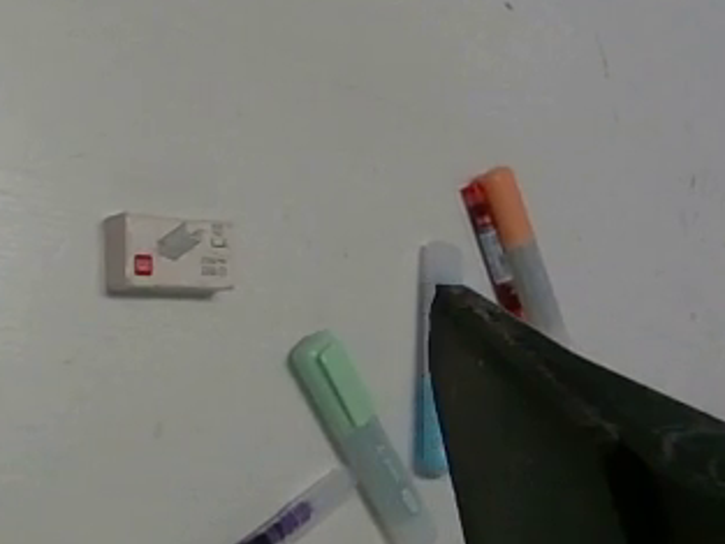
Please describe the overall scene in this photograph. Several pens or markers and a small white box lie on a plain, pale surface. The writing items include green, orange, red, blue and purple colouring, and the box stands apart from them on the left. A dark gripper part extends into view from the lower right and covers part of the items.
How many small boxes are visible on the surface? There is one small box visible on the surface.
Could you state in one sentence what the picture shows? The picture shows a small white box and an assortment of colourful pens or markers on a pale surface, with a dark gripper part reaching in from the lower right.
Camera-wise, point [480, 285] or point [63, 89], which is closer? Tell me briefly. Point [63, 89].
